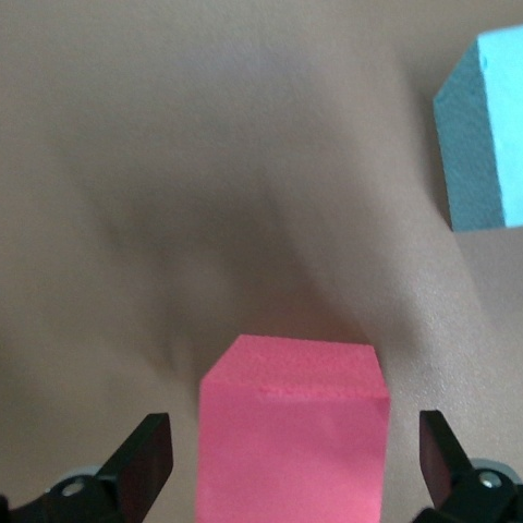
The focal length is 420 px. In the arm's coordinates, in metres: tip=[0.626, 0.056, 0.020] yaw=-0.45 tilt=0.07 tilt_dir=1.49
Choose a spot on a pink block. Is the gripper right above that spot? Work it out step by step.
Pink block: at (295, 409)
Spot straight below the gripper: (295, 416)
Error right in the picture ≈ 0.003 m
Error up in the picture ≈ 0.017 m
Picture right, in the arm's axes = (cos(yaw), sin(yaw)) = (cos(-0.45), sin(-0.45)) = (0.900, -0.435)
Picture up, in the arm's axes = (-sin(yaw), cos(yaw)) = (0.435, 0.900)
Move = error right × picture right + error up × picture up = 0.003 × (0.900, -0.435) + 0.017 × (0.435, 0.900) = (0.010, 0.014) m
Goal = tip + move = (0.626, 0.056) + (0.010, 0.014) = (0.636, 0.070) m
Distance to move = √(0.010² + 0.014²) = 0.017 m
Lined up (within 0.02 m)? 0.017 < 0.02, so yes
